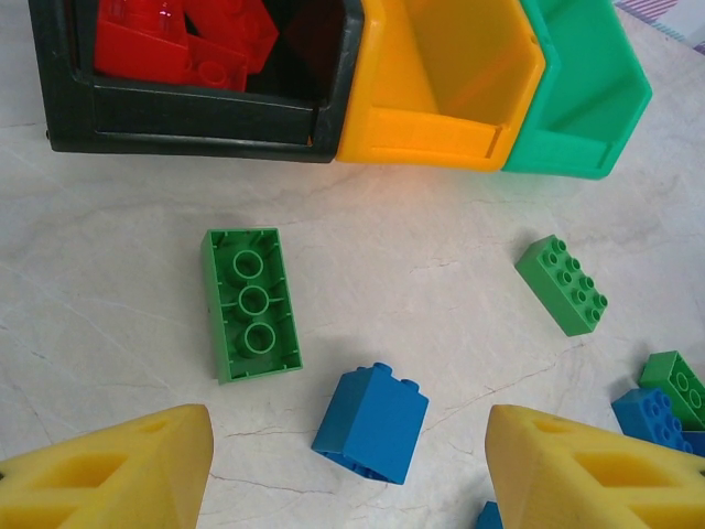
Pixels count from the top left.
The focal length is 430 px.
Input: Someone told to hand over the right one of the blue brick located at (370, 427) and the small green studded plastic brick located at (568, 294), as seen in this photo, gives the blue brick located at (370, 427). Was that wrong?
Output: yes
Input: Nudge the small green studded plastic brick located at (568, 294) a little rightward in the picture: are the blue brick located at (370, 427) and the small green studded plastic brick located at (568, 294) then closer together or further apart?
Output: further apart
